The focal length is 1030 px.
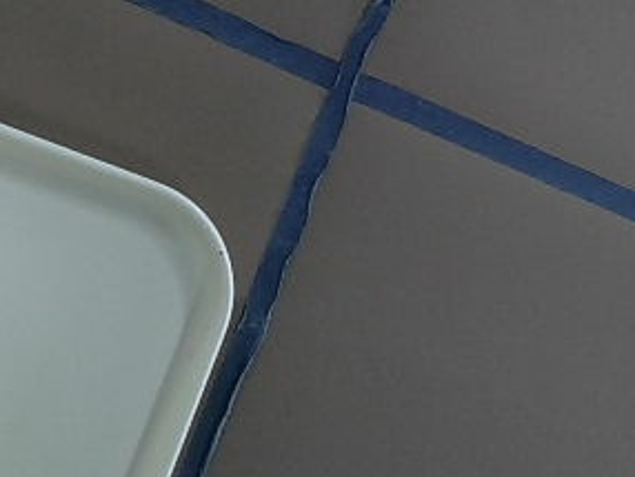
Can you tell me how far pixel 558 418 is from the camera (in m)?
0.359

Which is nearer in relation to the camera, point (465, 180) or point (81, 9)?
point (81, 9)

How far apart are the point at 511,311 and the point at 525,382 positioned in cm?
2.5

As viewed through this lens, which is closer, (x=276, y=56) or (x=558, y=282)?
(x=276, y=56)

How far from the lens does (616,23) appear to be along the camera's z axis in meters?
0.361

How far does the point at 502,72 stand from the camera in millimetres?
351

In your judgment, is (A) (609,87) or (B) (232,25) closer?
(B) (232,25)

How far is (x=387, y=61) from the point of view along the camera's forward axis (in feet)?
1.120

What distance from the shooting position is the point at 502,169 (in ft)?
1.156

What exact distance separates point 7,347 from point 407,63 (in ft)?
0.504

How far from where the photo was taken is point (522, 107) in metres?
0.354

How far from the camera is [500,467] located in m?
0.354

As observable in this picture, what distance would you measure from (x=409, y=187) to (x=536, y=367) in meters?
0.077

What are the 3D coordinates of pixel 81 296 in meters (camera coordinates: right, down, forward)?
(-0.070, 0.017, 0.317)

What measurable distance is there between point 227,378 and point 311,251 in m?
0.048

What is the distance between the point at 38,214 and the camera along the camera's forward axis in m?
0.314

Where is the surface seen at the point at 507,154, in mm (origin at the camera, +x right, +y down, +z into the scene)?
(66, -29, 353)

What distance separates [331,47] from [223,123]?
44mm

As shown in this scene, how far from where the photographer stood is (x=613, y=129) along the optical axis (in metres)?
0.362

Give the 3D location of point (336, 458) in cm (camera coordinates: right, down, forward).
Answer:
(0.6, 7.0, 34.1)

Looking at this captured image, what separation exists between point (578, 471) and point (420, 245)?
97 millimetres
